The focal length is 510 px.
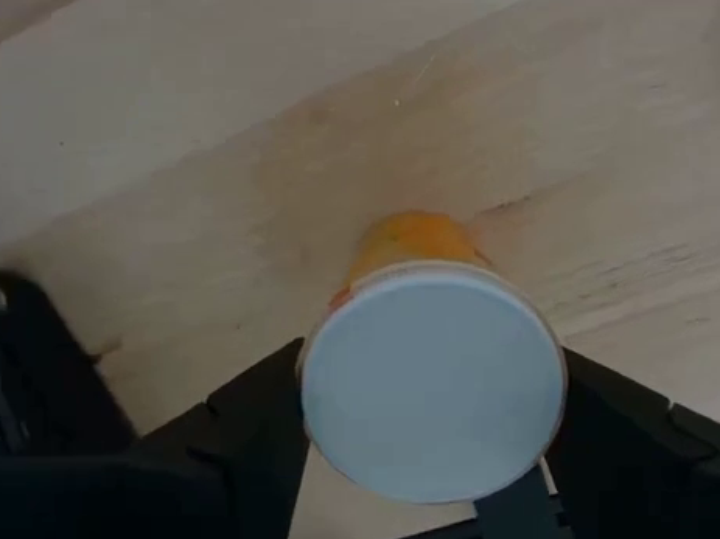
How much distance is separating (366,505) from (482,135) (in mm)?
131

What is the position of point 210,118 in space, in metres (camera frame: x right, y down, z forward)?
(-0.039, -0.040, 0.135)

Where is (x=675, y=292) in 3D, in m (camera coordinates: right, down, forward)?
(0.091, 0.007, 0.141)

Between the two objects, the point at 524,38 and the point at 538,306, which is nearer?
the point at 524,38

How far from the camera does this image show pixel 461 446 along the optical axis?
0.078 meters

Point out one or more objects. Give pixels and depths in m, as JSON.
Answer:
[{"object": "amber bottle", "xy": [433, 375], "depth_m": 0.074}]

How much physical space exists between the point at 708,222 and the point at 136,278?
16.4 centimetres

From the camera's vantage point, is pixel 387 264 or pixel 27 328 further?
pixel 27 328

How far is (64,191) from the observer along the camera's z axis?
14.5cm

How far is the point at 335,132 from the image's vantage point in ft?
0.438

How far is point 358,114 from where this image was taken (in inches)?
5.17

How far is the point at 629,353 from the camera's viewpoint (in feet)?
0.487

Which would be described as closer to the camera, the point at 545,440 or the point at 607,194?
the point at 545,440

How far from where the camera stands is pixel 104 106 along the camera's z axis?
0.446 feet

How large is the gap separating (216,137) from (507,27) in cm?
7.9

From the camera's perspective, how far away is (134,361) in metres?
0.163

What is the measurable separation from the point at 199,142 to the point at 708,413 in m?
0.174

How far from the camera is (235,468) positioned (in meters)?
0.060
